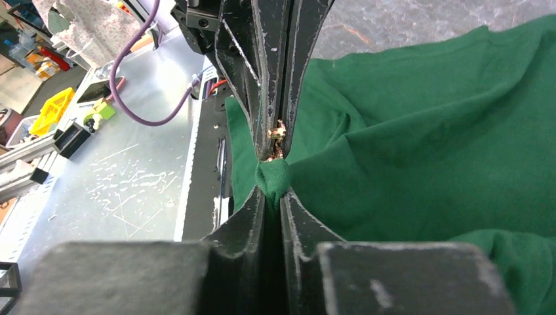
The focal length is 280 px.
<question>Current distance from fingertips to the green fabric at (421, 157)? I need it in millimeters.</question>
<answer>193mm.</answer>
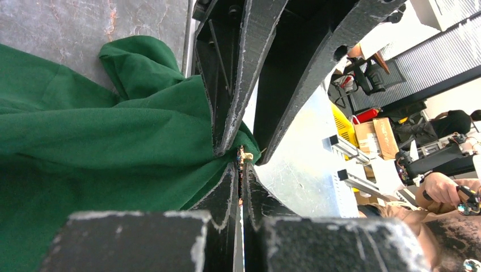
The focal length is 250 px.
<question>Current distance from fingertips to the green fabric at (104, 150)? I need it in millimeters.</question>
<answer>111mm.</answer>
